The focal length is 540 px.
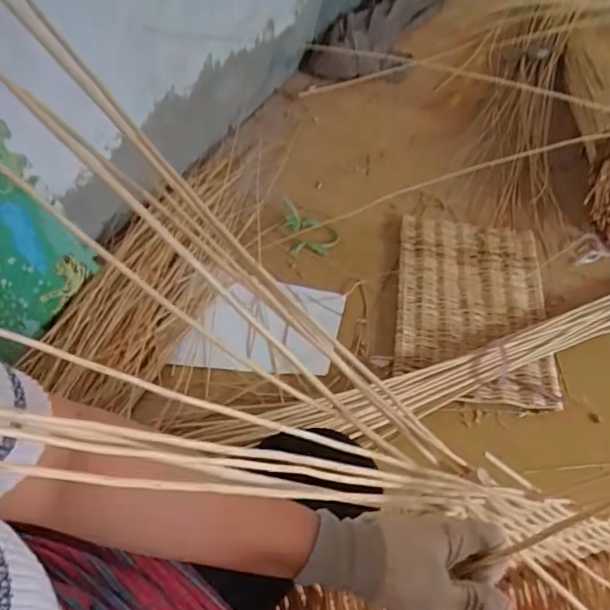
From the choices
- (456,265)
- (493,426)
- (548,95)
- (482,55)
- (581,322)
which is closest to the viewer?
(493,426)

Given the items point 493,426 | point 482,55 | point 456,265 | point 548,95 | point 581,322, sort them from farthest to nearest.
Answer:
point 482,55 → point 548,95 → point 456,265 → point 581,322 → point 493,426

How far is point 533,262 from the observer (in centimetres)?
123.7

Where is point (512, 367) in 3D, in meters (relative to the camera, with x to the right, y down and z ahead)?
(0.402, 0.121, 1.050)

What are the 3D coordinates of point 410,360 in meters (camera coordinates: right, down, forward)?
(0.207, 0.109, 1.063)

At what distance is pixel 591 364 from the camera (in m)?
1.07

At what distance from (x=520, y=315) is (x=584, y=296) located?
0.17 metres

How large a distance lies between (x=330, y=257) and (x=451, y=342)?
36.1 centimetres

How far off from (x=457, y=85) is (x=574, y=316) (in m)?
0.92

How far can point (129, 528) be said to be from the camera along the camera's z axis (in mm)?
379

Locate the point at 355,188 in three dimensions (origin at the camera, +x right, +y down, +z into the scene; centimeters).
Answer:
(13.7, -31.5, 146.5)

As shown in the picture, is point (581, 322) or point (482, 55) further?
point (482, 55)

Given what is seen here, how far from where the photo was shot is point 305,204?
4.833 ft

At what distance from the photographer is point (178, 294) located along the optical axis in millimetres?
1112

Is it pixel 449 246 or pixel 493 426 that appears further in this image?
pixel 449 246

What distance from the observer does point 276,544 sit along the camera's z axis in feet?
1.25

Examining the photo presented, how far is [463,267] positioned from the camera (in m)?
1.23

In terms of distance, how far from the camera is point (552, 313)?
3.789 feet

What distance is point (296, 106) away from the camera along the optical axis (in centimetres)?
161.0

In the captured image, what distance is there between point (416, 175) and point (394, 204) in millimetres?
166

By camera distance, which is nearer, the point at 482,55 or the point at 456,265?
the point at 456,265

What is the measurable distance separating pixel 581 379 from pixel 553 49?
3.889ft

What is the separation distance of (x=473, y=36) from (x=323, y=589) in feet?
6.21
